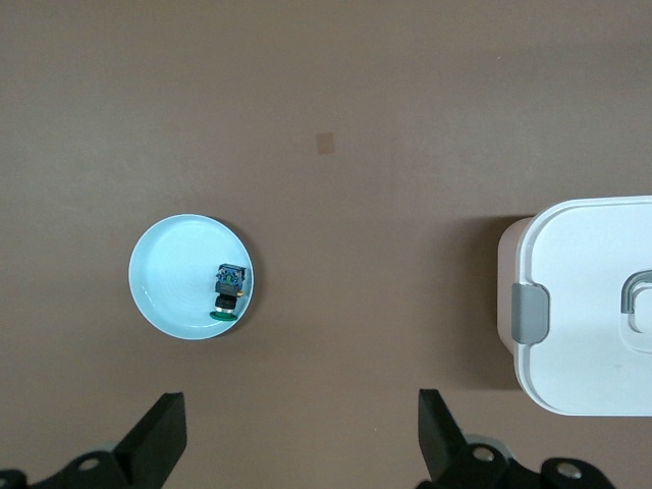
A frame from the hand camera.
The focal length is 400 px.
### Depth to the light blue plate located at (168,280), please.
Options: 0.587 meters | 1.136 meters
0.587 meters

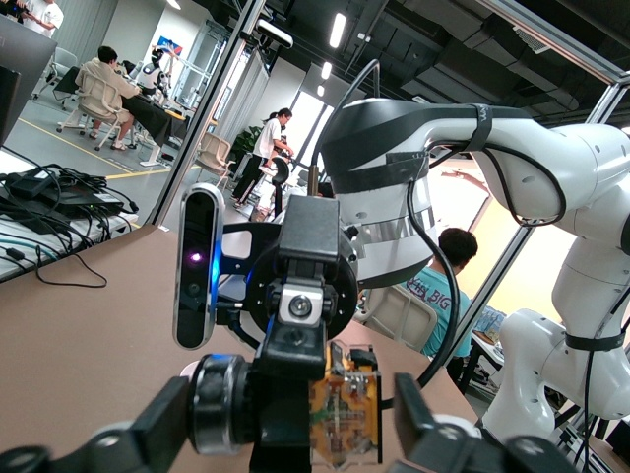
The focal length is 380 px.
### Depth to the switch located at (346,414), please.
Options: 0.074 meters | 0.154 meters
0.154 meters

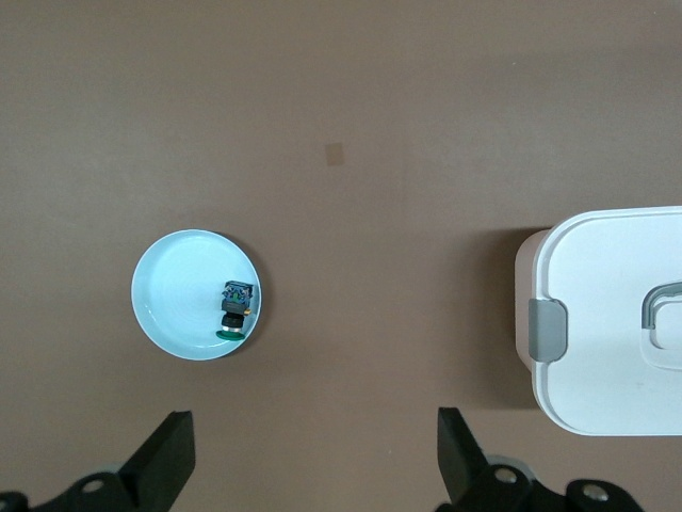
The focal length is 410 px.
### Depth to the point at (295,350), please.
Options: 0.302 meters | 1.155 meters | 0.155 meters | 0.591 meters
0.591 meters

